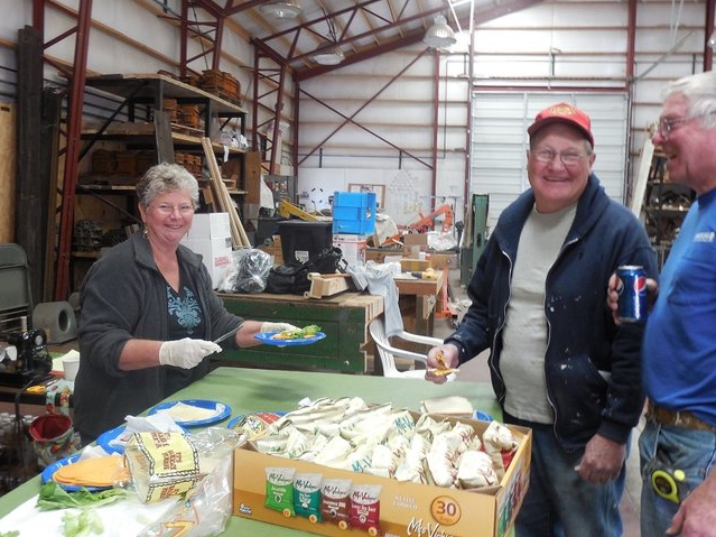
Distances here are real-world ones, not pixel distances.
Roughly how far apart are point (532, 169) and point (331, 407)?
2.93ft

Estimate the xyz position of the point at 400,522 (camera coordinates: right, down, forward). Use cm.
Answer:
(8, 48, 117)

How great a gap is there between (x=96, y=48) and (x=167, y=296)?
6.00 meters

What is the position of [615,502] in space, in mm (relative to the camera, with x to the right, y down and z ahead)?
(742, 673, 1788)

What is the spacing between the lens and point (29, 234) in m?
5.71

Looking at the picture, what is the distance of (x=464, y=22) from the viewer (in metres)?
14.1

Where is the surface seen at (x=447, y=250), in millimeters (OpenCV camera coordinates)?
(1232, -250, 8434)

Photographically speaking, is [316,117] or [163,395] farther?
[316,117]

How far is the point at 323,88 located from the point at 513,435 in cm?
1393

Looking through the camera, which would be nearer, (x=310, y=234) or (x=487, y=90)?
(x=310, y=234)

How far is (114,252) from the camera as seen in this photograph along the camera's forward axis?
2144mm

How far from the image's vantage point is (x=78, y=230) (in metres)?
6.30

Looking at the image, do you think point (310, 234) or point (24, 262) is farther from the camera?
point (24, 262)

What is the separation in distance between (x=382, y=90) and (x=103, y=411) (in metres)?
13.1

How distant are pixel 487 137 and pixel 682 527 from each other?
13.4 m

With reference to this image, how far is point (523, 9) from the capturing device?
1357cm

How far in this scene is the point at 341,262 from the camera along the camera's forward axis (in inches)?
154

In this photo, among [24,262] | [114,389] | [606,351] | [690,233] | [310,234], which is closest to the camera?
[690,233]

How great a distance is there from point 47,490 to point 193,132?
6.57 metres

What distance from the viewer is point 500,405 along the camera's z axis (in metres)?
2.00

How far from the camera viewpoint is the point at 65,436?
2.28 m

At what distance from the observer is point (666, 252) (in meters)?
9.70

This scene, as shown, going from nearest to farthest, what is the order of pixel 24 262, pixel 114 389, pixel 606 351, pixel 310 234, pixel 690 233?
pixel 690 233 → pixel 606 351 → pixel 114 389 → pixel 310 234 → pixel 24 262
